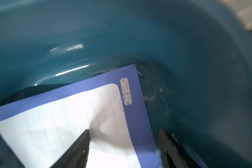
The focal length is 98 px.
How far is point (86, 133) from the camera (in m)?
0.087
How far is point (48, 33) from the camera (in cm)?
5.0
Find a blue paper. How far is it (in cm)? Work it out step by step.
Pixel: (75, 114)
Endpoints: (12, 150), (147, 115)
Size in the image = sqrt((147 - 12)^2 + (150 - 115)^2) = 139 px
Real size ≈ 12.3 cm
Depth = focal length * real size / size in the image = 98 * 12.3 / 139 = 8.7 cm
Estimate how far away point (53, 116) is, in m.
0.090
